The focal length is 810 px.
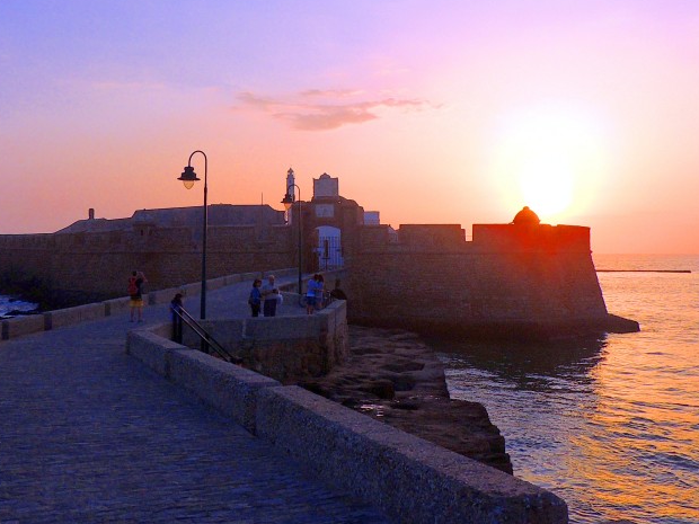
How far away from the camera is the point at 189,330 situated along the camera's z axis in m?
16.6

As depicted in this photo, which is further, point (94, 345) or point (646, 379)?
point (646, 379)

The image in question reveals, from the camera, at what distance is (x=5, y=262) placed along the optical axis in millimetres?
69177

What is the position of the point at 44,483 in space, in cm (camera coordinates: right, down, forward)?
(-228, 165, 614)

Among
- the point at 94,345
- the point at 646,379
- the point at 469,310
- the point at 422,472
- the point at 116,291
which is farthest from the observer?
the point at 116,291

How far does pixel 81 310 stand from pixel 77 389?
11014 mm

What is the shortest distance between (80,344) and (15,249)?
5575 centimetres

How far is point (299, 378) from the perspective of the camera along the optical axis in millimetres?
19493

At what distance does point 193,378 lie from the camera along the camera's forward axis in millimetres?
10096

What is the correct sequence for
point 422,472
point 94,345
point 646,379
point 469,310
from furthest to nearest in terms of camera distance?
point 469,310
point 646,379
point 94,345
point 422,472

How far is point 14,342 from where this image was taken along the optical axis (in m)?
16.2

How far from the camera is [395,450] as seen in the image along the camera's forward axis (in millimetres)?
5103

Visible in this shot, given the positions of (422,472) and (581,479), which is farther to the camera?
(581,479)

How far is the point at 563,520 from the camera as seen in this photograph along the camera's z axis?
13.3ft

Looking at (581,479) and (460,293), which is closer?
(581,479)

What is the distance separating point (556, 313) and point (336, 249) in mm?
11165

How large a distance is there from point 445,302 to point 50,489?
34.2 m

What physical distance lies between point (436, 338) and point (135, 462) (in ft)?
106

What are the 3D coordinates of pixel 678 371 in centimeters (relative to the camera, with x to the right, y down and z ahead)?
(1321, 437, 3350)

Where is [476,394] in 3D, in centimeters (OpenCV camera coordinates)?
(385, 403, 2525)

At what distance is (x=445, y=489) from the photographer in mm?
4403

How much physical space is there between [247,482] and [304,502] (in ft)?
2.28

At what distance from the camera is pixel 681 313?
223ft
